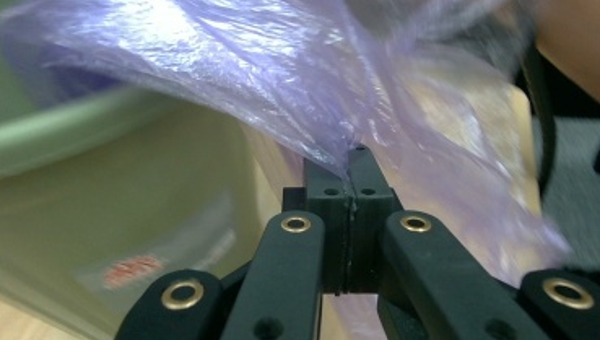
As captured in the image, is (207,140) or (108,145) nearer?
(108,145)

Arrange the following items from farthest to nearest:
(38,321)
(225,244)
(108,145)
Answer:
1. (38,321)
2. (225,244)
3. (108,145)

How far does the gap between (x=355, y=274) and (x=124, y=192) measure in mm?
93

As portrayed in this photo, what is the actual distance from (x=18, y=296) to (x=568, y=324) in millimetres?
203

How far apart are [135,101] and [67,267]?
0.10m

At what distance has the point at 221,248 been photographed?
0.668 feet

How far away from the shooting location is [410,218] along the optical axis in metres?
0.07

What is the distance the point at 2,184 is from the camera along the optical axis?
0.10 m

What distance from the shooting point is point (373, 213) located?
3.14 inches

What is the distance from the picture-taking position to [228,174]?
176 millimetres

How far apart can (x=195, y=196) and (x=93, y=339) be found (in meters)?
0.13

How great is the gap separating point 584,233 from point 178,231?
1.32 metres

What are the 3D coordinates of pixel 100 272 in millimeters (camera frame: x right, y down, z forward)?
(-88, 45, 155)

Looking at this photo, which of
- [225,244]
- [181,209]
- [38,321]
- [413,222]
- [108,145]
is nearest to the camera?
[413,222]

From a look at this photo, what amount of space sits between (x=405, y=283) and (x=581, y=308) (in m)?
0.03

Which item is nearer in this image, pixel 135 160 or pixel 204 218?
pixel 135 160

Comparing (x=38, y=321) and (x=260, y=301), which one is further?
(x=38, y=321)

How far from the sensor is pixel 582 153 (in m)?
1.29

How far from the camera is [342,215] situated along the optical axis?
0.08 meters

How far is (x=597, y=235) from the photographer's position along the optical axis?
106.8 cm

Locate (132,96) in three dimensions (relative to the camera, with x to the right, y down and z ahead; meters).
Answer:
(-0.042, -0.018, 0.088)

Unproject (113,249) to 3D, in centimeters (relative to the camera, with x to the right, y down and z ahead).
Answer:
(-7.8, 3.3, 14.8)

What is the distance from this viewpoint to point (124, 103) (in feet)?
0.29
